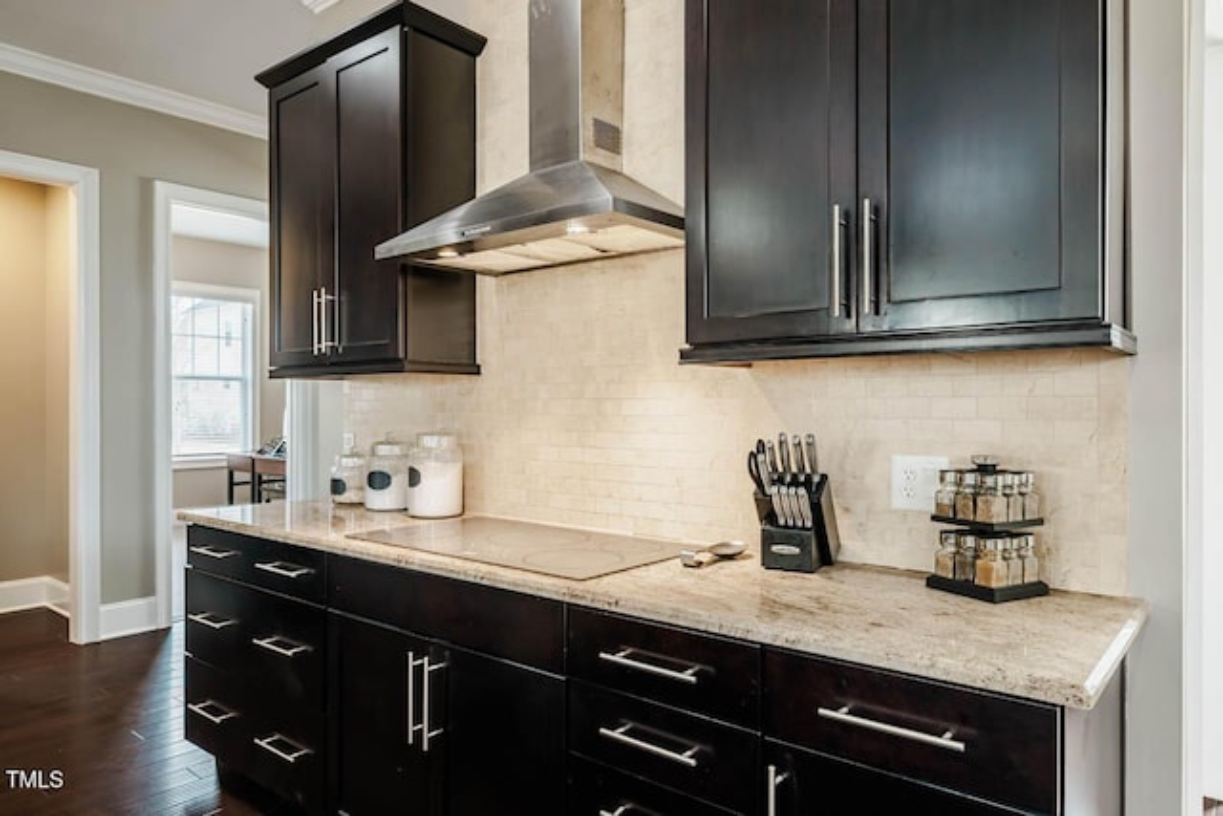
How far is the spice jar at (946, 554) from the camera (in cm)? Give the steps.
Endpoints: (948, 530), (943, 577)
True size ≈ 9.7 cm
Size in the image = √((948 - 943)² + (577 - 530)²) = 47 px
Focal length ≈ 810 px
Depth = focal length · true size / size in the image = 810 · 9.7 / 47 = 167.2 cm
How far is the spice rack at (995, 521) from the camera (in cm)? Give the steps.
Endpoints: (987, 457), (987, 601)
True size ≈ 28.3 cm
Size in the image = 601 - 457 = 144 px
Depth = focal length · true size / size in the image = 810 · 28.3 / 144 = 159.2 cm
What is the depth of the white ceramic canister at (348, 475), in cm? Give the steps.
Endpoints: (347, 452), (347, 505)
True size ≈ 20.1 cm
Size in the image = 505 - 452 = 53 px
Depth = focal length · true size / size in the image = 810 · 20.1 / 53 = 307.2 cm
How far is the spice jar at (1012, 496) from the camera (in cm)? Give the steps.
Endpoints: (1010, 472), (1012, 521)
True size ≈ 9.7 cm
Size in the image = √((1012 - 1010)² + (521 - 472)²) = 49 px
Depth = focal length · true size / size in the image = 810 · 9.7 / 49 = 160.3 cm
